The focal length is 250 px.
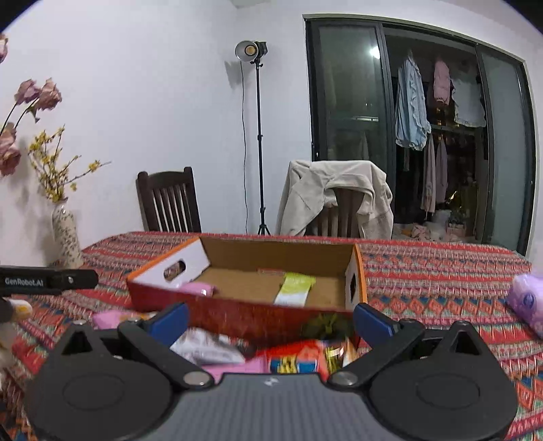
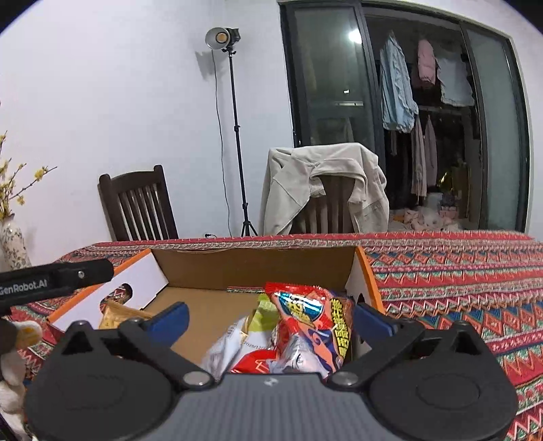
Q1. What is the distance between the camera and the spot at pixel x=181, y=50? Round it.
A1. 118 centimeters

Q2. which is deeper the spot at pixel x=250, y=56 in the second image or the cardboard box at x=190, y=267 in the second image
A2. the spot at pixel x=250, y=56 in the second image

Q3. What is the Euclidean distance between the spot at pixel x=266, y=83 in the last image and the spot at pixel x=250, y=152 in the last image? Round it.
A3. 55 centimeters

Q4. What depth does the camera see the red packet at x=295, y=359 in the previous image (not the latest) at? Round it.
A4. 23 centimeters

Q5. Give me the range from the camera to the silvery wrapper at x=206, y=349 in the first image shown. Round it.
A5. 27 centimeters

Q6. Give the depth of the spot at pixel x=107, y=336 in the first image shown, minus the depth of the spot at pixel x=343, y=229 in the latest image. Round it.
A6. -105 centimeters

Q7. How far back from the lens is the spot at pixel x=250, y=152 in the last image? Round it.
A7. 172 centimeters

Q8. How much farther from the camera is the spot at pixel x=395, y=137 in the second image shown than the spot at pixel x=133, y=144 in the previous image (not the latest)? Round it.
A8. 171 centimeters

